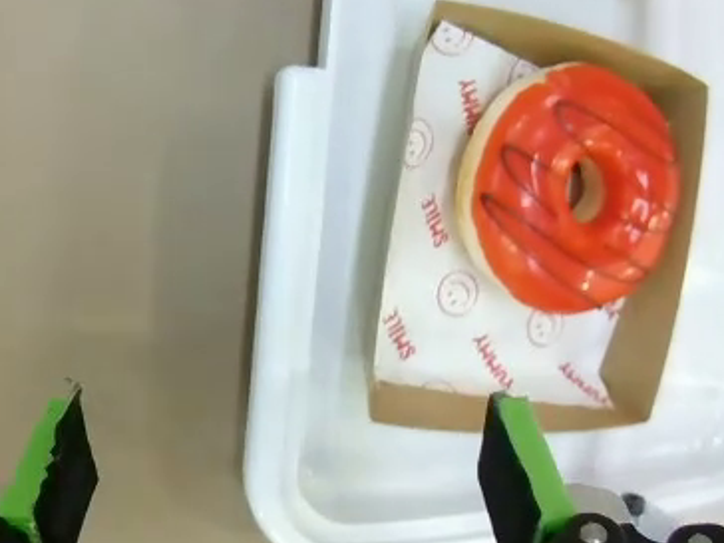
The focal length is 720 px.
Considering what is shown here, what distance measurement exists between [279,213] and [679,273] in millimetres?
165

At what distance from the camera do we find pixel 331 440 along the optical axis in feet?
0.885

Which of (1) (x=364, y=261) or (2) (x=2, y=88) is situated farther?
(1) (x=364, y=261)

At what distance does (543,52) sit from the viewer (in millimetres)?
255

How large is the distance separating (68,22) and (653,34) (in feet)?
0.796

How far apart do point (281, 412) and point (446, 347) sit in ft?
0.234

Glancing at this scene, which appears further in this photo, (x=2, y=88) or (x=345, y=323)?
(x=345, y=323)

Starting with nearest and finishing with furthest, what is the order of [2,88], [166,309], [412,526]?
[2,88] → [166,309] → [412,526]

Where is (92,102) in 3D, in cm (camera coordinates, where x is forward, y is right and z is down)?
(22.8, -9.1, -5.7)

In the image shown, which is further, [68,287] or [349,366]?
[349,366]

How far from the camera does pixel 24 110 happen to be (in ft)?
0.726

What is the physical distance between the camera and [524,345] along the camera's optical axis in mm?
290

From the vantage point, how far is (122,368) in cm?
24.7

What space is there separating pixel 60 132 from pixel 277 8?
0.088 meters

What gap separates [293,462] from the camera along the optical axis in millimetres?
248

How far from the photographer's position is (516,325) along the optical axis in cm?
28.7

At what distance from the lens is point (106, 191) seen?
0.235 metres

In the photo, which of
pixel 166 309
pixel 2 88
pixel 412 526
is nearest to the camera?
pixel 2 88

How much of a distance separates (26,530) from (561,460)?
10.23 inches

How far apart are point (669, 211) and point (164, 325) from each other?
19.5 cm

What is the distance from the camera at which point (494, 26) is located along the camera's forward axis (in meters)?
0.241

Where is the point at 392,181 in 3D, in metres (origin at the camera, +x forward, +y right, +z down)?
(0.255, 0.011, -0.032)

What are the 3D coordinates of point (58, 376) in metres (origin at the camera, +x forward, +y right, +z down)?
(0.241, -0.107, 0.039)
